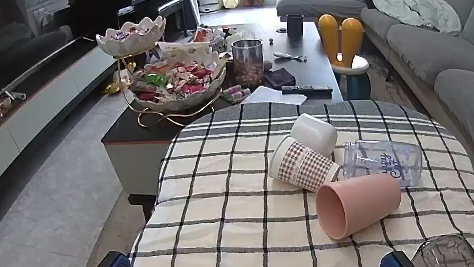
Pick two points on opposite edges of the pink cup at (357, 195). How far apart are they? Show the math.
Physical size ≈ 6.5 cm
Opposite edges: (354, 177), (364, 228)
Size in the image = sqrt((364 - 354)^2 + (228 - 177)^2) = 52 px
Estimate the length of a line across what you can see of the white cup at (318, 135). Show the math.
Physical size ≈ 7.5 cm
Opposite edges: (295, 122), (335, 144)
Size in the image = sqrt((335 - 295)^2 + (144 - 122)^2) = 46 px
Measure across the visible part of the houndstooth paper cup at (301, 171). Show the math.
Physical size ≈ 5.8 cm
Opposite edges: (293, 185), (314, 150)
Size in the image = sqrt((314 - 293)^2 + (185 - 150)^2) = 41 px
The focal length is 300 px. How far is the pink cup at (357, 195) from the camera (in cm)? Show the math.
Depth = focal length * physical size / size in the image = 300 * 6.5 / 52 = 37.5 cm
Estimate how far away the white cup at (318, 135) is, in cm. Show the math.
Depth = focal length * physical size / size in the image = 300 * 7.5 / 46 = 48.9 cm
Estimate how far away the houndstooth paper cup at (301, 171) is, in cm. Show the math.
Depth = focal length * physical size / size in the image = 300 * 5.8 / 41 = 42.4 cm
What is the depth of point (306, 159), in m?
0.424
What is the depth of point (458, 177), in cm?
44.6
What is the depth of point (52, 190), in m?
1.239
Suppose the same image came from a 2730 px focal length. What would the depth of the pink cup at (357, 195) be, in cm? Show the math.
Depth = focal length * physical size / size in the image = 2730 * 6.5 / 52 = 341.2 cm
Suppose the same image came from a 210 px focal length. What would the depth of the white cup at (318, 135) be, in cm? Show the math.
Depth = focal length * physical size / size in the image = 210 * 7.5 / 46 = 34.2 cm
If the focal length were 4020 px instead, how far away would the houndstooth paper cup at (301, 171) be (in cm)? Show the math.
Depth = focal length * physical size / size in the image = 4020 * 5.8 / 41 = 568.7 cm
